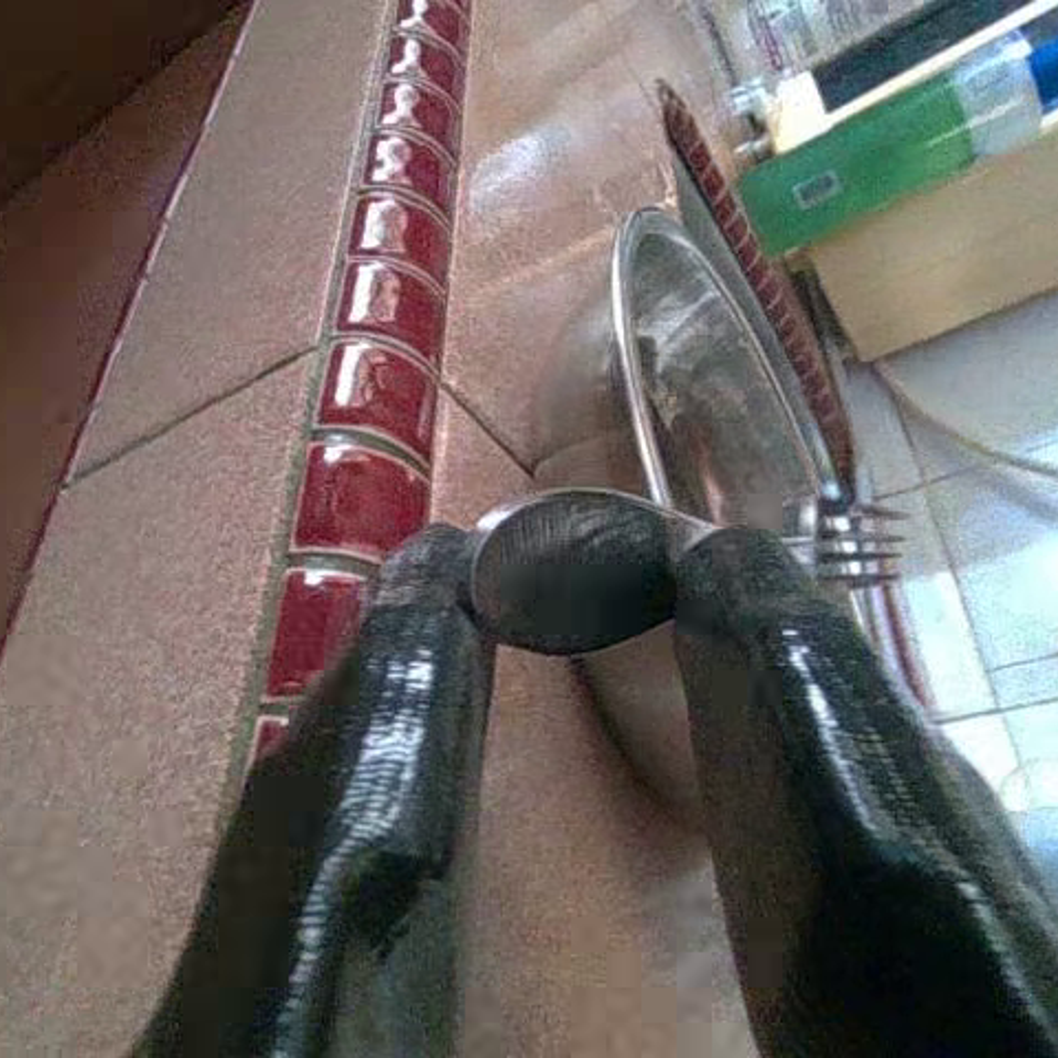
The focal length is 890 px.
Question: Estimate the green bottle's real width, not how big it looks in the image. [cm] Round it.
Answer: About 6 centimetres

Question: distance from camera to the green bottle (cm)? Round it.
Answer: About 55 centimetres

